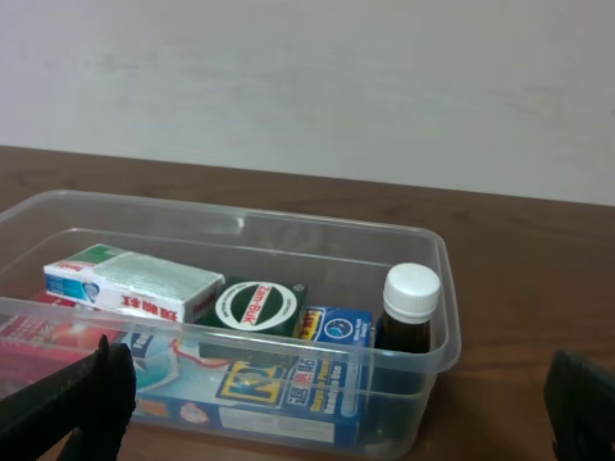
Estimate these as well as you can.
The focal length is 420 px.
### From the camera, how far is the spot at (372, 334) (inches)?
Looks like 12.1 in.

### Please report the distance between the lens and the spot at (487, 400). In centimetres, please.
That's 29.0 cm.

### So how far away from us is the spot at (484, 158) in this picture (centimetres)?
56.0 cm, roughly.

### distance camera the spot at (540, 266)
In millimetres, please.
It's roughly 432 mm from the lens.

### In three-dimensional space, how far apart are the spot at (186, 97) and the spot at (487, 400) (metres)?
That's roughly 0.533 m.

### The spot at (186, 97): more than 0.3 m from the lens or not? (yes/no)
yes

